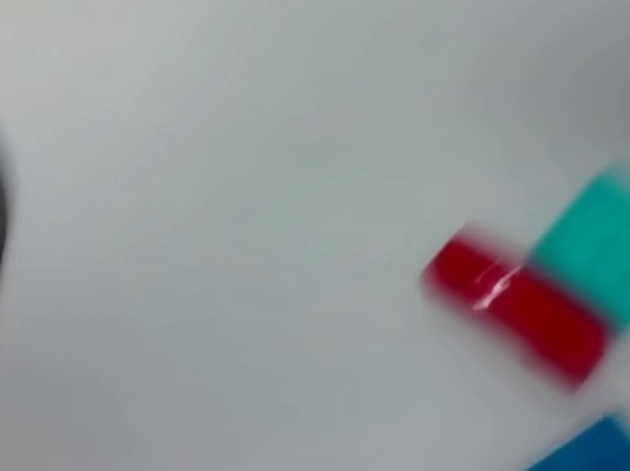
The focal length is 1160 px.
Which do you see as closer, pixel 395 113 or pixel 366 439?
pixel 366 439

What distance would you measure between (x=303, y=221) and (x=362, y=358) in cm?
4.4

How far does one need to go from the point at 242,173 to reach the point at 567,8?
109 millimetres

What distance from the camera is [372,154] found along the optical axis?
0.33 meters

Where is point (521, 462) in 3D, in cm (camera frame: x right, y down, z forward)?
(5.2, 5.7, 29.4)

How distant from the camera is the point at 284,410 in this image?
303 mm

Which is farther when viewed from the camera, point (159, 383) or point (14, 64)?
point (14, 64)

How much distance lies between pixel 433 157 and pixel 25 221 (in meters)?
0.12

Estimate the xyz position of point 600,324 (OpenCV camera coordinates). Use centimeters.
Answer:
(7.3, 2.3, 29.7)

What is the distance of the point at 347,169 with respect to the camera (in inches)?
13.01

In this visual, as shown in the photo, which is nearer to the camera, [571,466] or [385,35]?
[571,466]

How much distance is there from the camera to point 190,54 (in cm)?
35.0

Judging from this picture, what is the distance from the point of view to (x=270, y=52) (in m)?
0.35

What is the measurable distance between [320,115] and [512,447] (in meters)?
0.11

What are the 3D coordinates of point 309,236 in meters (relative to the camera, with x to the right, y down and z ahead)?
(-0.002, 0.000, 0.323)

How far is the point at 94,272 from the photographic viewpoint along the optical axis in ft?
1.06

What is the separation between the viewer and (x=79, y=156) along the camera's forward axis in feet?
1.11

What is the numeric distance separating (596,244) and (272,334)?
89 millimetres

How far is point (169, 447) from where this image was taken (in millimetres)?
301

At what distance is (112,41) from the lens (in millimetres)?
354

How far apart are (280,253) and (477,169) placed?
61 millimetres
